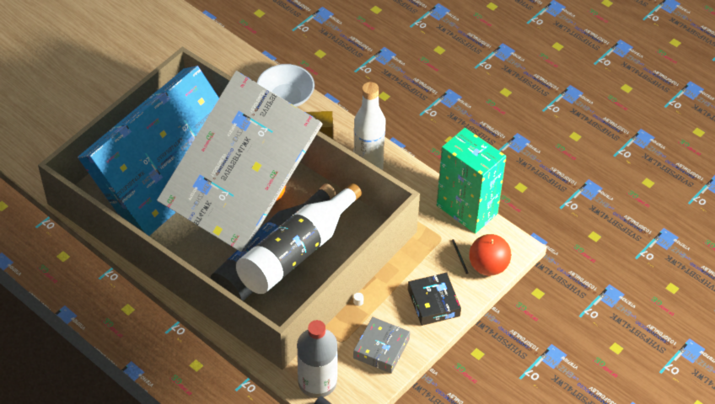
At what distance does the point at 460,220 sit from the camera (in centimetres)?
284.6

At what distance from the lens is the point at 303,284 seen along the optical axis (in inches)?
108.39

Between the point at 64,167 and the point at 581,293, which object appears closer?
the point at 64,167

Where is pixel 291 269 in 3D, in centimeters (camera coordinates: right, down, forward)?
(-11.9, 12.2, 265.3)

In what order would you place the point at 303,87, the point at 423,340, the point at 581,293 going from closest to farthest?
the point at 423,340 < the point at 303,87 < the point at 581,293

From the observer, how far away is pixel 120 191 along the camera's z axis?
8.992 feet

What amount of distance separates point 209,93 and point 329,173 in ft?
0.922

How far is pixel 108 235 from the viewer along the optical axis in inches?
108.93

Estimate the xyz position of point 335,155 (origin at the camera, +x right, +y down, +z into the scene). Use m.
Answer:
(-0.043, -0.090, 2.832)

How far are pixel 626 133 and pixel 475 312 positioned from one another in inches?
65.59

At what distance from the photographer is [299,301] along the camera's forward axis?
273.0 cm

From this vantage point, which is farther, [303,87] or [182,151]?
[303,87]

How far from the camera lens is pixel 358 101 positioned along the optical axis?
4.303 m

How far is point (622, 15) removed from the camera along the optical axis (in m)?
4.537

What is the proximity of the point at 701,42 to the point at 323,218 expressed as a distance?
2.155 metres

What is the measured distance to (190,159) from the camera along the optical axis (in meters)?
2.662

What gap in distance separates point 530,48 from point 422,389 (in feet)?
4.091
